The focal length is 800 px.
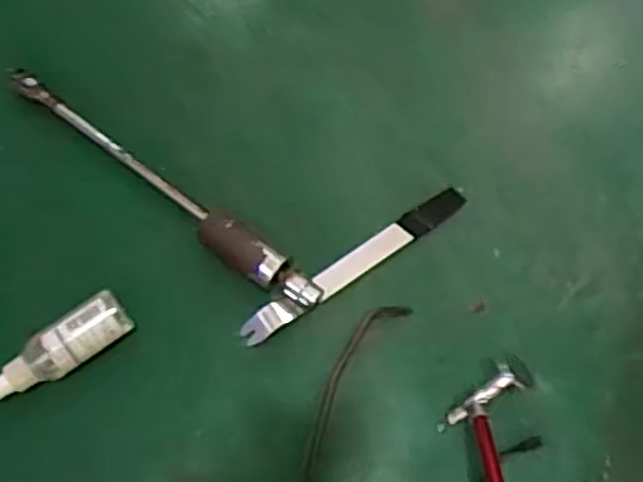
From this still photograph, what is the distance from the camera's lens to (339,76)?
795 millimetres

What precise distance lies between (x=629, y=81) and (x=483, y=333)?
0.295 meters

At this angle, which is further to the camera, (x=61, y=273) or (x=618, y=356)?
(x=61, y=273)

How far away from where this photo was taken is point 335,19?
812 millimetres

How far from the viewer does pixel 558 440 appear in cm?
69.2

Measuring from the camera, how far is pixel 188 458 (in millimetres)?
709

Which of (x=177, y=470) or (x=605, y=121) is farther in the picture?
(x=605, y=121)

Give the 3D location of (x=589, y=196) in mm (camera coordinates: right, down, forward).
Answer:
(250, -42, 758)

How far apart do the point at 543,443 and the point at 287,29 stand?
1.518 ft

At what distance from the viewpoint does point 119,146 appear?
0.756 m

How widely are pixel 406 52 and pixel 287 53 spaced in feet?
0.389

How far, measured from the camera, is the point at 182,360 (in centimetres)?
73.6

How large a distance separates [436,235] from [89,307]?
323mm

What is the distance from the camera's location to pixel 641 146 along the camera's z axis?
2.538 ft

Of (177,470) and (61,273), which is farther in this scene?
(61,273)

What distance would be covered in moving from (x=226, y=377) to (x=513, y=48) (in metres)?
0.427

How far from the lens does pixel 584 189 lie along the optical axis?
75.9 centimetres

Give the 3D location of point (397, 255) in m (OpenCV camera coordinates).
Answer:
(0.071, 0.014, 0.747)

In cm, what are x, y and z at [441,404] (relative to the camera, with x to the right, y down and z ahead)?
(10.6, 14.4, 70.8)

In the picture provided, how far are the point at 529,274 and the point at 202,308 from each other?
0.305 metres

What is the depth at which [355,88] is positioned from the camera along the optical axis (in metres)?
0.794
